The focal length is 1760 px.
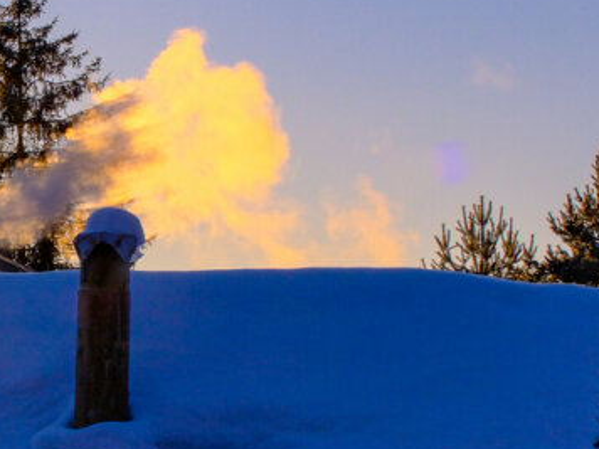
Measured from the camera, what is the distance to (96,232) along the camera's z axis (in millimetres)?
12572

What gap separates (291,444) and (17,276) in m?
4.06

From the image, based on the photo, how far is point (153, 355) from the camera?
13632 millimetres

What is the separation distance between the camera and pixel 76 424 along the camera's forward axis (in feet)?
40.7

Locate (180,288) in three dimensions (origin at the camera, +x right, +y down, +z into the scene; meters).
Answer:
(-0.99, 0.53, 14.67)

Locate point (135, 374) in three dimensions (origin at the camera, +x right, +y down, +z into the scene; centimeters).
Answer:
(-124, 114, 1333)

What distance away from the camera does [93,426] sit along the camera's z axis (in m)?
12.3

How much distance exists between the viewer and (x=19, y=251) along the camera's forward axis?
34.4m

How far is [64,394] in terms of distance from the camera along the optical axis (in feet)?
43.7

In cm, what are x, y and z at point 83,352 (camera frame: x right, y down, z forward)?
(-154, 91, 1254)

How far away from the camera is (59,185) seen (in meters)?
29.1

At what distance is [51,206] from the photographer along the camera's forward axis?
2935 centimetres

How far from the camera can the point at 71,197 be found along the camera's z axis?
2915cm
